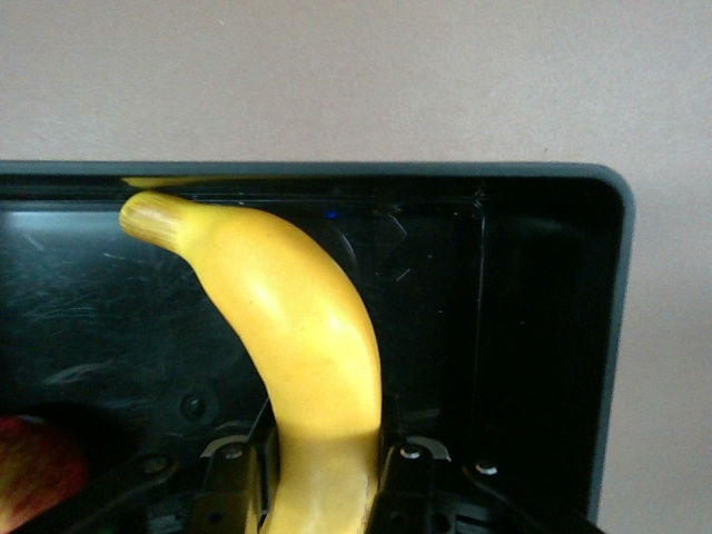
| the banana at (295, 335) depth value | 13 centimeters |
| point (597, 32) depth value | 20 centimeters |
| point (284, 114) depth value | 21 centimeters |
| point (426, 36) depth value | 20 centimeters |
